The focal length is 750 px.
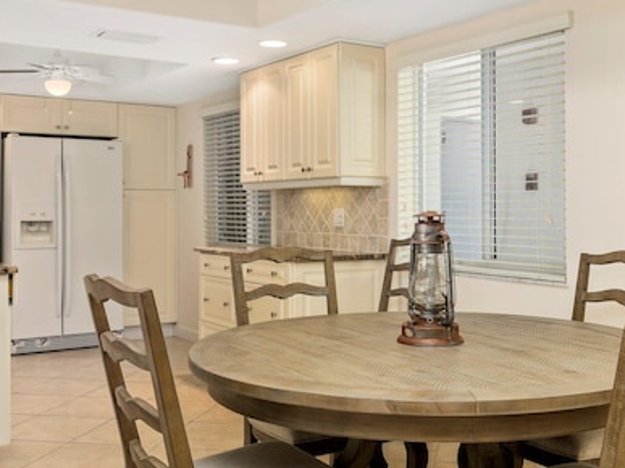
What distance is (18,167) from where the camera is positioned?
6238 millimetres

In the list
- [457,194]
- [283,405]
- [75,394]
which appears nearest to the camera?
[283,405]

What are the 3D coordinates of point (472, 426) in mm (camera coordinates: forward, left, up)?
(1602, -342, -411)

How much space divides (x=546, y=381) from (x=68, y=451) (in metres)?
2.85

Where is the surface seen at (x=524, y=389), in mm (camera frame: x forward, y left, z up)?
(1601, -455, -334)

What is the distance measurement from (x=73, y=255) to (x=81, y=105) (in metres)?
1.36

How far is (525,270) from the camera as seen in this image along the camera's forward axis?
3680 millimetres

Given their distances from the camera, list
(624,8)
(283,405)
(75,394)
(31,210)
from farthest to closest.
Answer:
(31,210)
(75,394)
(624,8)
(283,405)

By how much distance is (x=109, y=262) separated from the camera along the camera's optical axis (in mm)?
6619

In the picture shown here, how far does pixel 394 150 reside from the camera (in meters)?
4.48

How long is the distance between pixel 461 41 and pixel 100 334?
2.72 metres

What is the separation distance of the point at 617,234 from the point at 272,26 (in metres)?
2.12

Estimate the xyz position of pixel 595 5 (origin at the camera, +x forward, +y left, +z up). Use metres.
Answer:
(3.21, -1.26, 1.02)

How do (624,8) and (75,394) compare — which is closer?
(624,8)

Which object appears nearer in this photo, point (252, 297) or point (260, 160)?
point (252, 297)

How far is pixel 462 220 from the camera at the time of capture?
160 inches

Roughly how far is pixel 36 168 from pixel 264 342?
469 cm

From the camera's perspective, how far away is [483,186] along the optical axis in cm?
391

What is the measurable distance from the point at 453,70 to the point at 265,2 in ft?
3.59

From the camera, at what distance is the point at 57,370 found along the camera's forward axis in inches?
225

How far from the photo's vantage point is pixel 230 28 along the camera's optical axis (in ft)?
13.5

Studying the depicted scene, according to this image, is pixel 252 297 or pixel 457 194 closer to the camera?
pixel 252 297

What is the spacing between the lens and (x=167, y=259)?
23.5 ft
